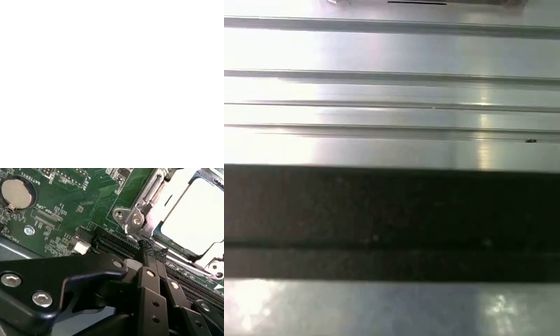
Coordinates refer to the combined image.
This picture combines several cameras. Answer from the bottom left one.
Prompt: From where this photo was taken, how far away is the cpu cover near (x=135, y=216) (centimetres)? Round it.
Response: 15 cm.

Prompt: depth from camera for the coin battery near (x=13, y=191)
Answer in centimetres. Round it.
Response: 15 cm.

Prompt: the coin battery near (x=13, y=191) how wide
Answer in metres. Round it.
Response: 0.02 m.

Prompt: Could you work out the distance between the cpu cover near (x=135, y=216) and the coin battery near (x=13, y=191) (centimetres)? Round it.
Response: 8 cm.

